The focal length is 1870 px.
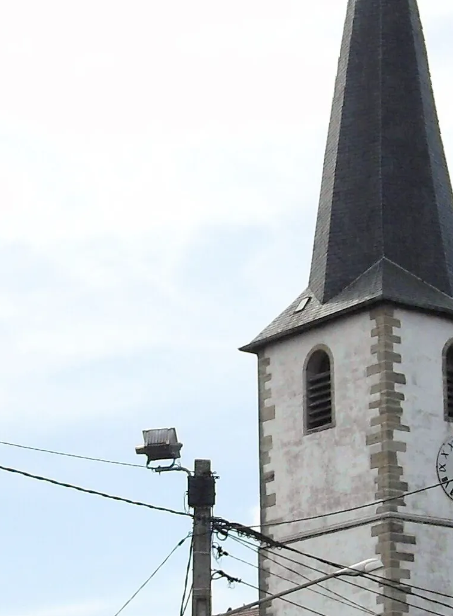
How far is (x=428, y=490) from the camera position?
32.5 meters

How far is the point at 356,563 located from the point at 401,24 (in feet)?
36.6

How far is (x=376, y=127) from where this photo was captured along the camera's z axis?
118ft

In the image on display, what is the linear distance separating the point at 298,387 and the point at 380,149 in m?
4.83

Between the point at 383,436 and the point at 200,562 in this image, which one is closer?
the point at 200,562

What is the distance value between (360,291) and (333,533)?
14.4 feet

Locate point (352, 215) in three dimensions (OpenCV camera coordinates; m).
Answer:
(2.37, -1.73, 35.27)

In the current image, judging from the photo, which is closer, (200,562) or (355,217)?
(200,562)

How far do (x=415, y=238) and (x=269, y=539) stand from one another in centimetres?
1435

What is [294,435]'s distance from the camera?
3437 centimetres

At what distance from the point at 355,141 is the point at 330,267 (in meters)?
2.70

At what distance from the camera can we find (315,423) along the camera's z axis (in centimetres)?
3407

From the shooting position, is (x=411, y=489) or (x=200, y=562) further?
(x=411, y=489)

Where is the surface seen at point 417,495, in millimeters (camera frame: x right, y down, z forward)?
(3308, 3240, 32241)

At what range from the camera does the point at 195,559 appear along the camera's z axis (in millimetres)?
19685

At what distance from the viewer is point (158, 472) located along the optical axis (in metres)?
19.9

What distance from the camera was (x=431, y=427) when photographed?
33009 mm

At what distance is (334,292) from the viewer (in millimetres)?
34516

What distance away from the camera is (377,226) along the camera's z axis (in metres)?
34.8

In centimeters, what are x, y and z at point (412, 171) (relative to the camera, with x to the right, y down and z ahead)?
(351, -258, 3552)

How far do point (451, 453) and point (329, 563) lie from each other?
2.92 meters
